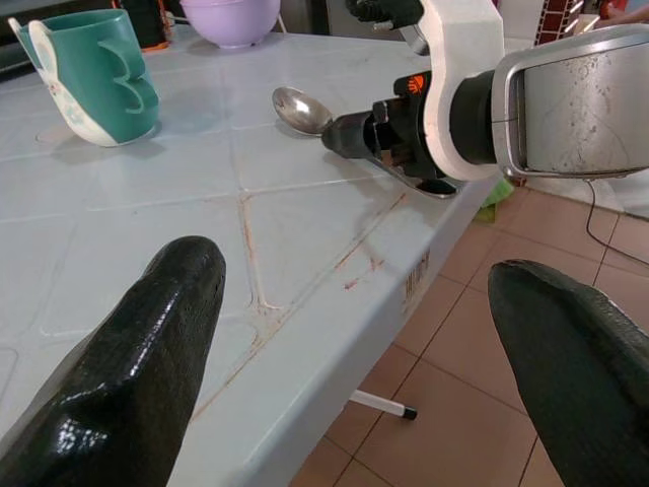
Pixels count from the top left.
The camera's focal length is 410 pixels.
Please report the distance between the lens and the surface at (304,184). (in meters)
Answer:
Its depth is about 0.277 m.
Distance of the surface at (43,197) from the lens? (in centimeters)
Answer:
Maybe 30.0 cm.
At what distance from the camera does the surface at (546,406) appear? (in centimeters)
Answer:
It's 7.7 cm away.
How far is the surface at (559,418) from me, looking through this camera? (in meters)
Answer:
About 0.072 m.
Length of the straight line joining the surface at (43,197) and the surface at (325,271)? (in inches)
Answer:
About 9.2 in apart.
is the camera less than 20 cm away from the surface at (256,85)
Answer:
Nope
